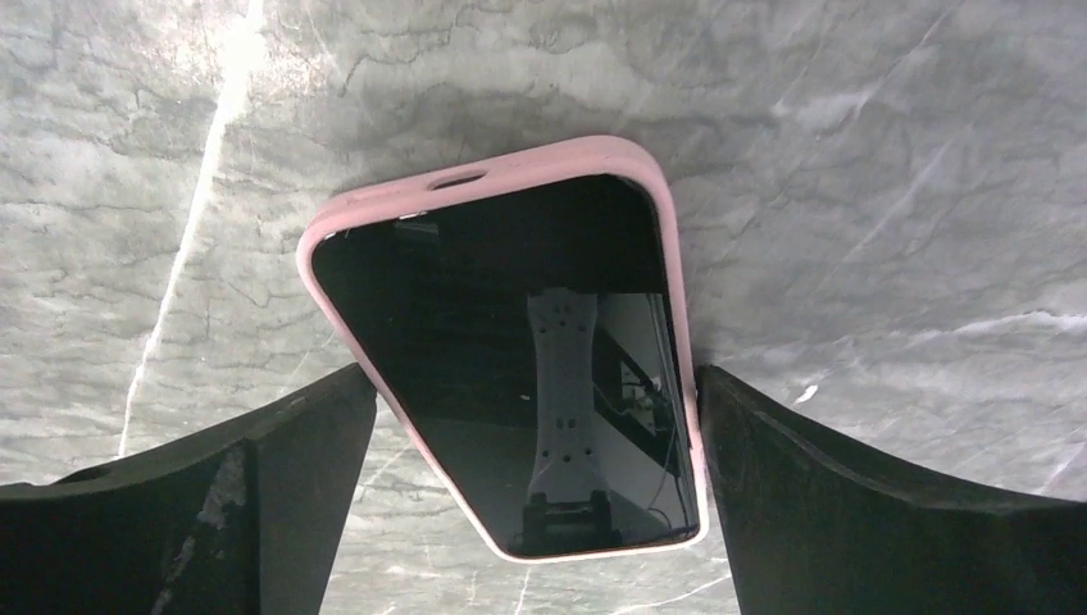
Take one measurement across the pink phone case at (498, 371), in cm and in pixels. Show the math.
Real size ≈ 7.6 cm
Endpoints: (383, 397), (687, 330)
Size in pixels = √((687 − 383)² + (397 − 330)²) = 311 px
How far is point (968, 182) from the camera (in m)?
0.111
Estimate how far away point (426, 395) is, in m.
0.138
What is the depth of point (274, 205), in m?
0.116
